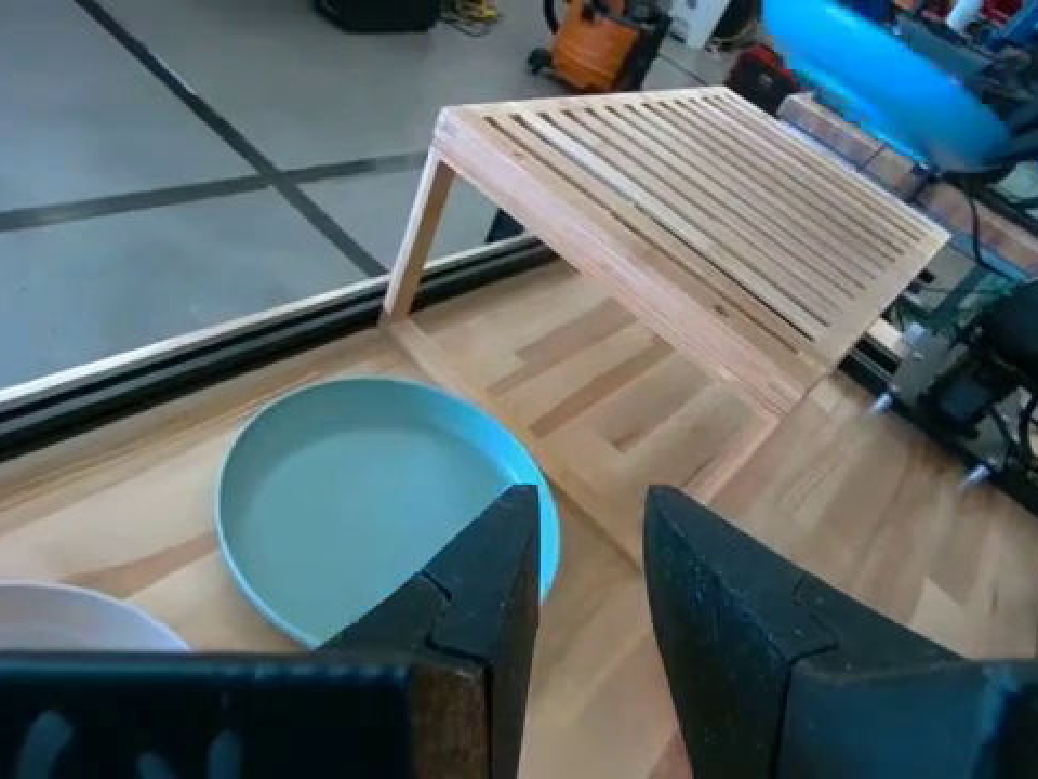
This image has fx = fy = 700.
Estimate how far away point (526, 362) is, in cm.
54.1
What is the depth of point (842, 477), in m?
0.590
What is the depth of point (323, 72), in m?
2.854
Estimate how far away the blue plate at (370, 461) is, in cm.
39.8
